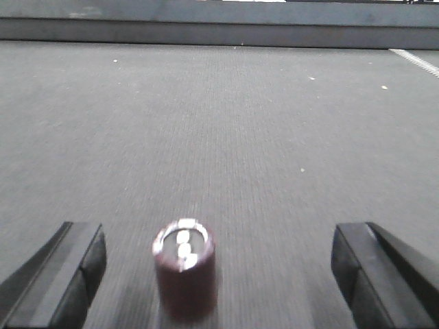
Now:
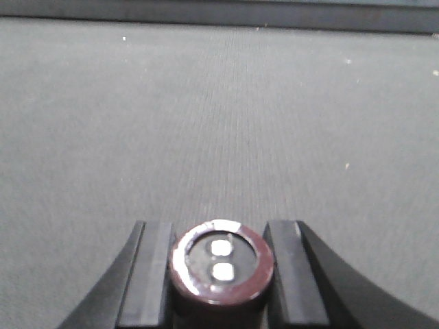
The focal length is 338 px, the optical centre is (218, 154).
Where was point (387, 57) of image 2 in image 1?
[345, 73]
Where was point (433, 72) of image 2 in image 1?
[382, 86]
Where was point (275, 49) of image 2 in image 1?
[249, 68]
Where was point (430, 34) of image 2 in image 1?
[386, 49]
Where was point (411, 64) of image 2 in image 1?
[365, 79]
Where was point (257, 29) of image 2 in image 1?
[234, 48]
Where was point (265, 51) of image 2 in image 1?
[241, 70]
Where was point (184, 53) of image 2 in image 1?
[170, 74]
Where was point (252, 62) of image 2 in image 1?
[229, 81]
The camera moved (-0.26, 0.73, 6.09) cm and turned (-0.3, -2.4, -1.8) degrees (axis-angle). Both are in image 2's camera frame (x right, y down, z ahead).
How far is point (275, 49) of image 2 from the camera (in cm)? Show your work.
Same point in image 1: (249, 68)
Lens distortion: small
With the camera's turn undone = (249, 68) rotated by (0.3, 2.4, 1.8) degrees = (266, 67)
Disparity in y = 67 − 49 = 18 px
Pixels from centre = 67 − 154 = -87 px
Depth = (focal length × move down − pixels from centre × move ahead) ÷ disparity = (338 × 0.73 − (-87) × 6.09) ÷ 18 = (246.74 − (-529.83)) ÷ 18 = 776.57 ÷ 18 = 43.1 cm
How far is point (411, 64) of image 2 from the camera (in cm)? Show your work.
Same point in image 1: (365, 79)
Lens distortion: small
With the camera's turn undone = (365, 79) rotated by (0.3, 2.4, 1.8) degrees = (385, 81)
Disparity in x = 385 − 411 = -26 px
Pixels from centre = 385 − 218 = 167 px
Depth = (focal length × move right − pixels from centre × move ahead) ÷ disparity = (338 × (-0.26) − 167 × 6.09) ÷ (-26) = (-87.88 − 1017.03) ÷ (-26) = -1104.91 ÷ (-26) = 42.5 cm
